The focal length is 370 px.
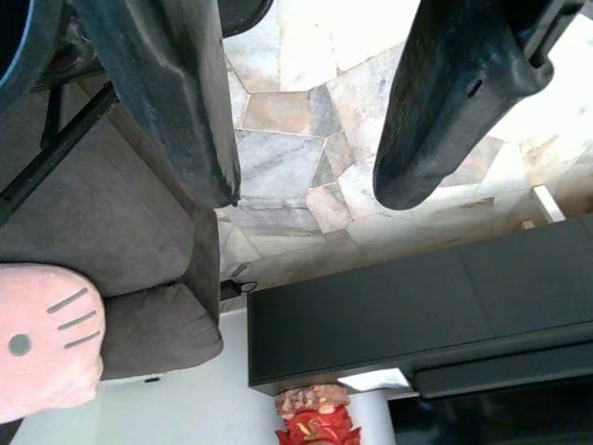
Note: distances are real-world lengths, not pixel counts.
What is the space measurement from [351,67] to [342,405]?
1.00 m

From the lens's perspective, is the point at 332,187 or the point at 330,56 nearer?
the point at 330,56

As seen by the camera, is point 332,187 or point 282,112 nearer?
point 282,112

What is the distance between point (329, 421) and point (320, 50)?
105.4cm

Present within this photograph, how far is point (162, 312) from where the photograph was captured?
0.78m

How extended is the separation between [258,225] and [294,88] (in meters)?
0.55

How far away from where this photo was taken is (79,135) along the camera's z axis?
0.44 meters

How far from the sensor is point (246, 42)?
2.607ft

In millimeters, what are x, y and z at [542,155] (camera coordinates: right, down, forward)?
(773, -224, 1168)

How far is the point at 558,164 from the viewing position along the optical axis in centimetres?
120.8

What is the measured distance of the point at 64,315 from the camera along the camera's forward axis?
0.66 m

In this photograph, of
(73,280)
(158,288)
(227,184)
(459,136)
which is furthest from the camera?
(158,288)

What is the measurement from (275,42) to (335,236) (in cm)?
77.8

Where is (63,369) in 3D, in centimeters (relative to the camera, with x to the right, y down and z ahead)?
(-43.7, 26.7, 68.3)

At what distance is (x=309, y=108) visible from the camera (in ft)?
3.09

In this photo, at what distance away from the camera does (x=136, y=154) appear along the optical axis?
2.379 ft

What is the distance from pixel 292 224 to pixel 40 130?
92.9cm

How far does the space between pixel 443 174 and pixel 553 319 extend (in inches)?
43.07

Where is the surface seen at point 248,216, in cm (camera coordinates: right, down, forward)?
(-16.7, -3.3, 126.1)

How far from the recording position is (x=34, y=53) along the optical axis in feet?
0.54

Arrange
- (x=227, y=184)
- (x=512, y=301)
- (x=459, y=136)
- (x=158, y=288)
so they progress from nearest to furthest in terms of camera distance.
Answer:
1. (x=459, y=136)
2. (x=227, y=184)
3. (x=158, y=288)
4. (x=512, y=301)

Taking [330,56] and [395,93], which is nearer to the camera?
[395,93]

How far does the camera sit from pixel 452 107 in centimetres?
6.2
